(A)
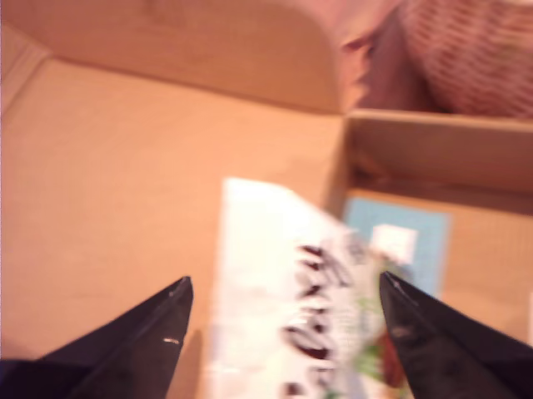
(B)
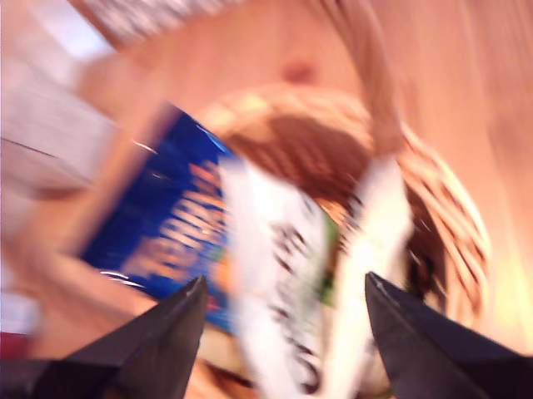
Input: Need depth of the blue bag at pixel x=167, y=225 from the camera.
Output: Roughly 21.1 cm from the viewpoint.
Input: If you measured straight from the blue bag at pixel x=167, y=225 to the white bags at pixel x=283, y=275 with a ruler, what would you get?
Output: I'd say 9.1 cm.
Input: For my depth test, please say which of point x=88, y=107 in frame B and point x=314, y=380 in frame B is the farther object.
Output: That would be point x=88, y=107 in frame B.
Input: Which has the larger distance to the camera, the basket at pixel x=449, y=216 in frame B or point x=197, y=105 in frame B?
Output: Point x=197, y=105 in frame B is the farther one.
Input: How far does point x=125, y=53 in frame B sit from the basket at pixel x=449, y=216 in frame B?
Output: Estimated: 54.7 cm.
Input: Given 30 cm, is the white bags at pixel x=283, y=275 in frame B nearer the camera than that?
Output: Yes
